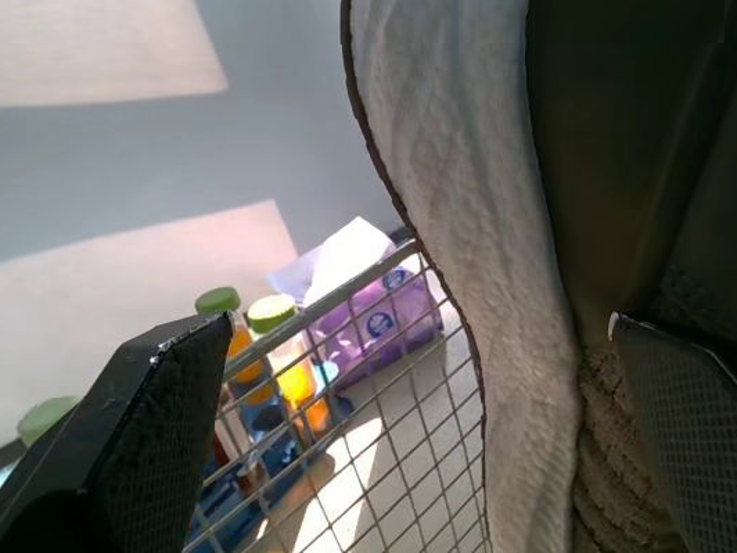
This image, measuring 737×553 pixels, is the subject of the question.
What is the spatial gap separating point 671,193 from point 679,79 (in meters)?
0.017

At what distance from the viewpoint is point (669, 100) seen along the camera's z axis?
0.073 metres

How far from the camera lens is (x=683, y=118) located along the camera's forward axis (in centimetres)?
7.3

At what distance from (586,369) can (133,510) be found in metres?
0.081

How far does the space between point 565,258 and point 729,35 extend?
43 millimetres

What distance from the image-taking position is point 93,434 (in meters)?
0.062

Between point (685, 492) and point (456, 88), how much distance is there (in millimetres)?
73

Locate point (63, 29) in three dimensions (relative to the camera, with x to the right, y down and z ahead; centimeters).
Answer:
(-35.7, -28.8, 63.3)

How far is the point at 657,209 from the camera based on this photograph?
8.3cm

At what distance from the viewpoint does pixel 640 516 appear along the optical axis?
0.105 meters

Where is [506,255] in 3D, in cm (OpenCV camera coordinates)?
(2.7, -0.4, 10.5)

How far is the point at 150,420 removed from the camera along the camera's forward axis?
68 millimetres

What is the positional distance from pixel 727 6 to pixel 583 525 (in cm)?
10.4

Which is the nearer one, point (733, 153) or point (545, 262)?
point (733, 153)

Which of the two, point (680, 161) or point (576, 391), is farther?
point (576, 391)

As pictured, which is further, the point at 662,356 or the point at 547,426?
the point at 547,426

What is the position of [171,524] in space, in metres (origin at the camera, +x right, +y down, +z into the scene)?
(-0.027, 0.034, 0.072)

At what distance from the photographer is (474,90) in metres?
0.091

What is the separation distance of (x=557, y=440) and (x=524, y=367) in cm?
1.9

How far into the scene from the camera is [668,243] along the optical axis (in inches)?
3.36

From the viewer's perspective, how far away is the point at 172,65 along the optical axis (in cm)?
73.0
